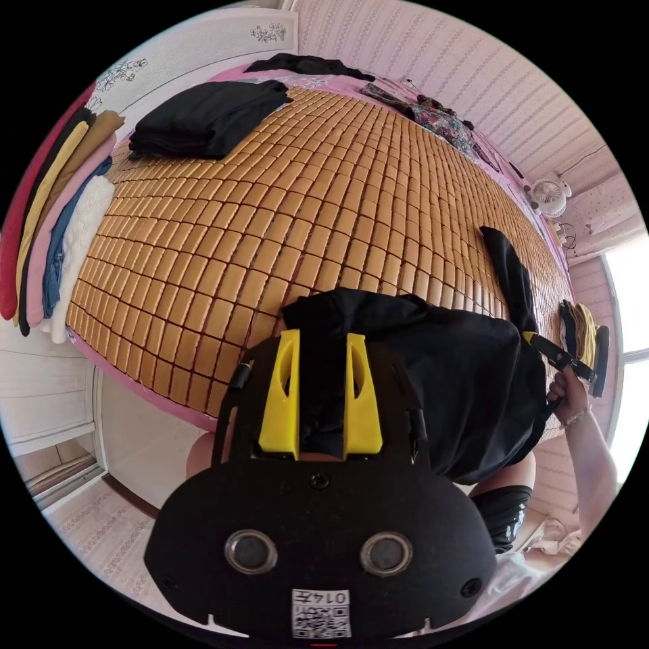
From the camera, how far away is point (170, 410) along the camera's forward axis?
0.164 metres

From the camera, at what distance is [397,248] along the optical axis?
221 mm

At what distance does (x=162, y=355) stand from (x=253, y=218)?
0.601ft

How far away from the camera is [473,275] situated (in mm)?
254

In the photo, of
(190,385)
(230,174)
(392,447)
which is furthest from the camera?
(230,174)

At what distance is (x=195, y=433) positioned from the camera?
0.583 meters

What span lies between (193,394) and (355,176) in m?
0.355

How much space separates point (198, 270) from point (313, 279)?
0.419 feet

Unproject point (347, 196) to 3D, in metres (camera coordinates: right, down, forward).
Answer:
(0.028, -0.181, 0.217)

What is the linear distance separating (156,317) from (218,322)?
81mm

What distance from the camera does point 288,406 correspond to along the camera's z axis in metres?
0.073

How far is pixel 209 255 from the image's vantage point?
17.6 centimetres

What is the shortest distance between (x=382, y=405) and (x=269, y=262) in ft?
0.576

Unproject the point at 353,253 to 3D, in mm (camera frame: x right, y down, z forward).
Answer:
(31, -88, 206)

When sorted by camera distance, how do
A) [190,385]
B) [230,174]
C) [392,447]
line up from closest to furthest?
[392,447] → [190,385] → [230,174]

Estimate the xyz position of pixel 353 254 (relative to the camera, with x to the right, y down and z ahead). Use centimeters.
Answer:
(3.1, -8.8, 20.6)

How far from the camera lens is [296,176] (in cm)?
21.0

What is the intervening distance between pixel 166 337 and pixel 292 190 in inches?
9.06

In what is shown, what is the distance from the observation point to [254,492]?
40 mm

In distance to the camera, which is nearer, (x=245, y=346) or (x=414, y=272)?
(x=245, y=346)

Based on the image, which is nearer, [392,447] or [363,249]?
[392,447]

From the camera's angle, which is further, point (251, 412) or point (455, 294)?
point (455, 294)

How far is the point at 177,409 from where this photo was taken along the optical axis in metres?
0.161
